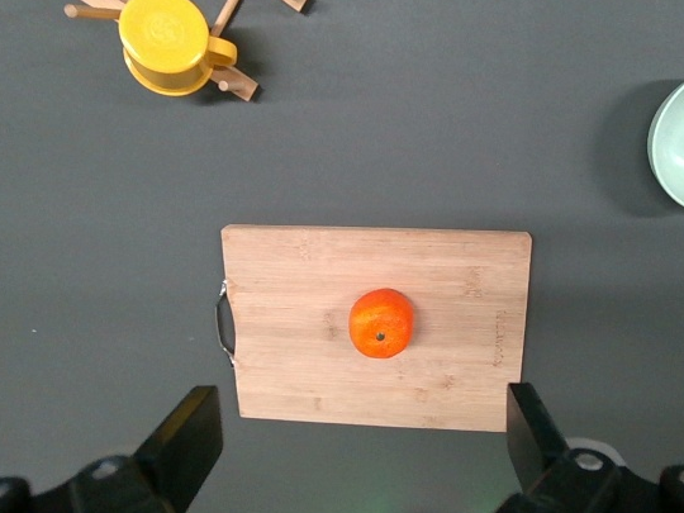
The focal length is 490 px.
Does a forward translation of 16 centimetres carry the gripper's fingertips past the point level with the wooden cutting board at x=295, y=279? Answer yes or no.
no
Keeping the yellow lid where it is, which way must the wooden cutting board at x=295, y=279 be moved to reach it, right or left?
left
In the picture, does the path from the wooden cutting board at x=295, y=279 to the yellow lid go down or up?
up
